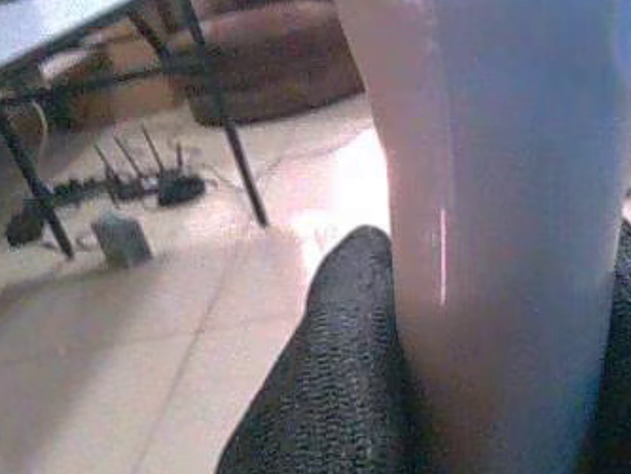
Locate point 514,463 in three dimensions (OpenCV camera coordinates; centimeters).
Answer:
(1.8, 2.0, 6.8)

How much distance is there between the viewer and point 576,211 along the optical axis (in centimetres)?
5.9

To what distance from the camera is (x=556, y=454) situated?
0.223 ft

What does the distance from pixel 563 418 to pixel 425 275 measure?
0.018 metres

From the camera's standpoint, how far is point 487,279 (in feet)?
0.197

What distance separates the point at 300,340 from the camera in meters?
0.077

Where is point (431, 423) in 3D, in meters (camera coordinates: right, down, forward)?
(0.011, 0.017, 0.070)

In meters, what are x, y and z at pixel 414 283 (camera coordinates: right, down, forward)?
(0.008, 0.004, 0.065)

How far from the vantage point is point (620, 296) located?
0.074 metres

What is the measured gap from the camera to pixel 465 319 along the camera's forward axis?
63 mm

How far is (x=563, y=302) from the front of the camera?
6.2 cm

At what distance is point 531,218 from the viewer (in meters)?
0.058

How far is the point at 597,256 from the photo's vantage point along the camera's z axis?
6.2 centimetres
